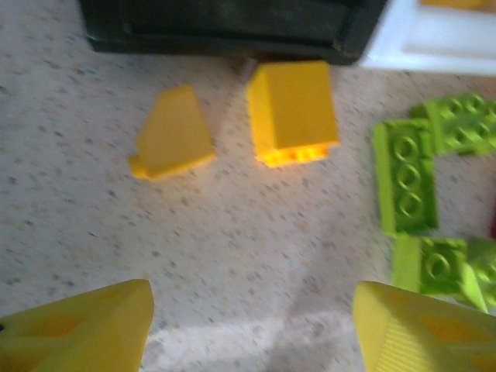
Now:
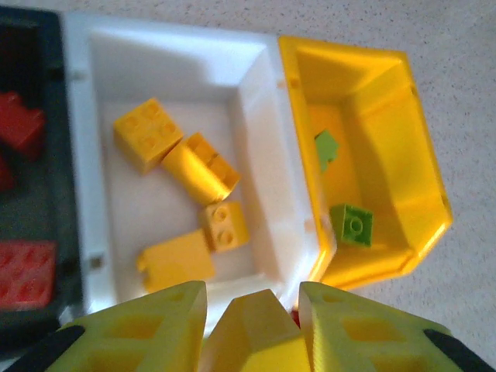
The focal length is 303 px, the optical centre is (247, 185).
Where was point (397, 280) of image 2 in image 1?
out of view
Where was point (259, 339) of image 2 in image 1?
moved
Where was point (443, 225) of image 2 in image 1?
out of view
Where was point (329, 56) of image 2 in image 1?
out of view
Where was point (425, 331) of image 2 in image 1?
on the gripper
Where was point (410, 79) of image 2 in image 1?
out of view
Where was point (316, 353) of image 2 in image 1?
on the gripper
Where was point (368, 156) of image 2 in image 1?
out of view
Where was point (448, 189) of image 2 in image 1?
out of view
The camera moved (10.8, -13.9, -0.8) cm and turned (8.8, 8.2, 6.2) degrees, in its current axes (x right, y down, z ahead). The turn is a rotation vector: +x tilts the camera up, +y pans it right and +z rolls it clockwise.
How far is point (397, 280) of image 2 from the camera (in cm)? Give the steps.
Match in image 1: out of view, so can't triangulate
Depth: about 29.0 cm
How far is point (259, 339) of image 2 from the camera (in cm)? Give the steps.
Match in image 1: it moved, so can't triangulate
Depth: about 8.4 cm
